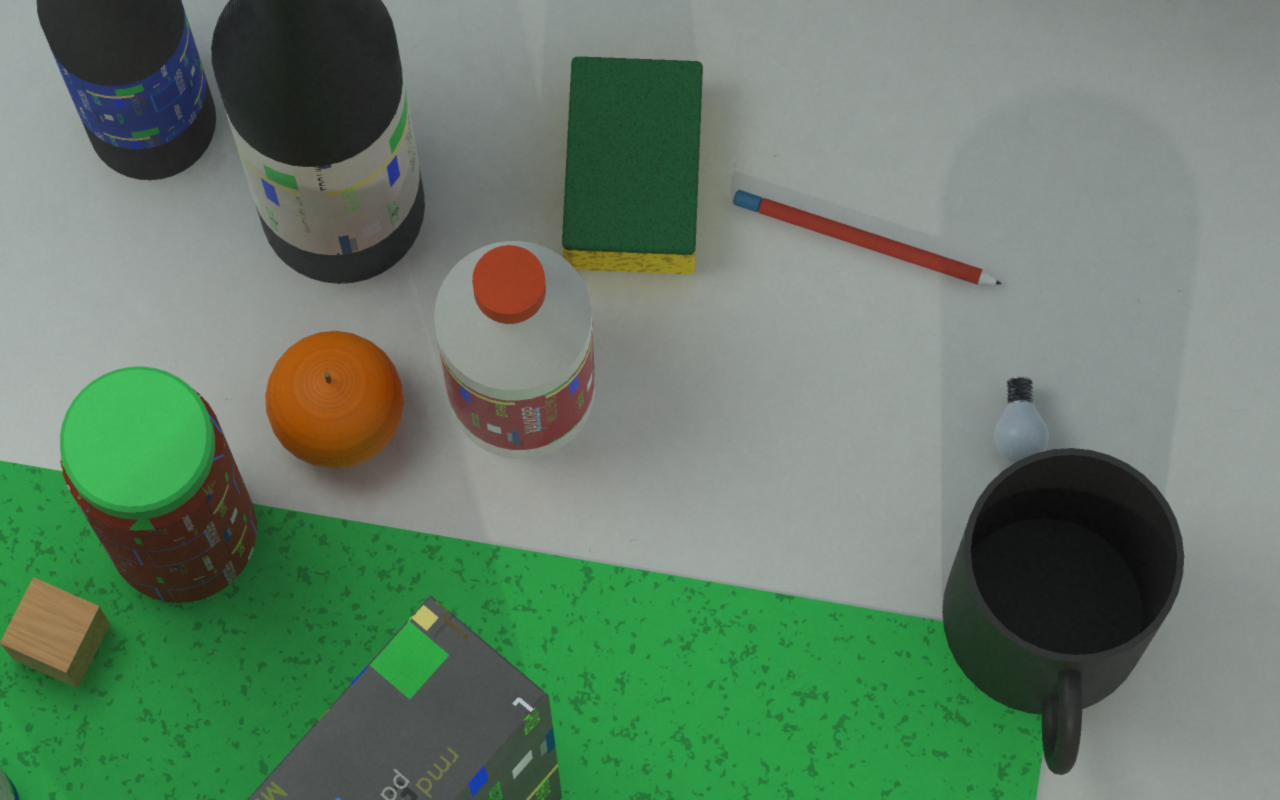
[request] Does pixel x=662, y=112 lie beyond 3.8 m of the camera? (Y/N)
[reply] N
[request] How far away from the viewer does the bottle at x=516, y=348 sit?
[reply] Approx. 1.43 m
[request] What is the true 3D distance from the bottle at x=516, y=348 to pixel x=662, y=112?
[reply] Approx. 0.18 m
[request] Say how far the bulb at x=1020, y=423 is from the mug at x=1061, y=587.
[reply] Approx. 0.07 m
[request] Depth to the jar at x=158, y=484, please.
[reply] Approx. 1.39 m
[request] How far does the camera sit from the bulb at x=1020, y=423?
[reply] Approx. 1.53 m
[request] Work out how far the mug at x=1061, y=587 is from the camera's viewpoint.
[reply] Approx. 1.53 m
